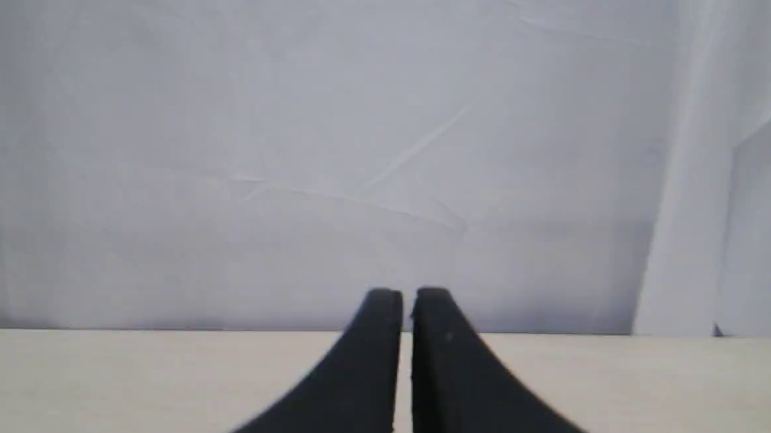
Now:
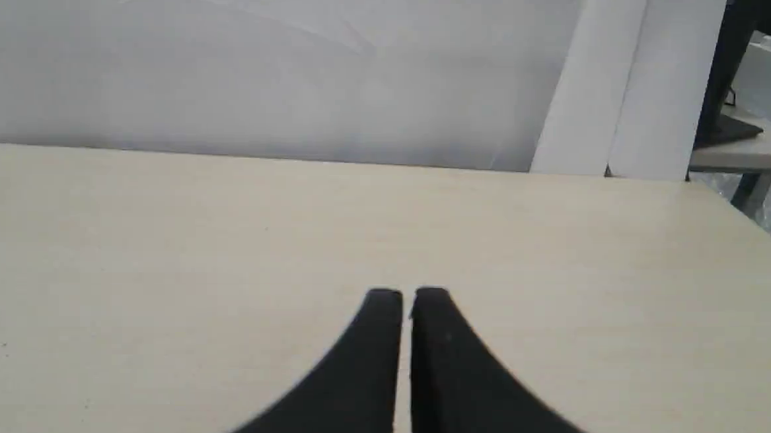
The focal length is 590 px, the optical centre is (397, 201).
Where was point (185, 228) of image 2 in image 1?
hidden
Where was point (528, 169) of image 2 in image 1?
[630, 333]
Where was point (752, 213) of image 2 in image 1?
out of view
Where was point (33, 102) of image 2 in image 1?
[164, 292]
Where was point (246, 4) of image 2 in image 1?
[348, 195]
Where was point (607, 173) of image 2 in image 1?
[717, 333]
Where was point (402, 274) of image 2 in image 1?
out of view
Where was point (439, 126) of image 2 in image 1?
[534, 292]
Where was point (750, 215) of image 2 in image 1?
out of view
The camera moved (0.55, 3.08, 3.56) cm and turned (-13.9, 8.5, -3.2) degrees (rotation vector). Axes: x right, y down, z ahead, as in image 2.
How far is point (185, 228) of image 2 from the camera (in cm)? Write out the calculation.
Same point in image 1: hidden, so can't triangulate
Depth: about 54.9 cm
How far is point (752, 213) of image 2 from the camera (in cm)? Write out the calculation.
Same point in image 1: out of view, so can't triangulate
Depth: about 106.1 cm
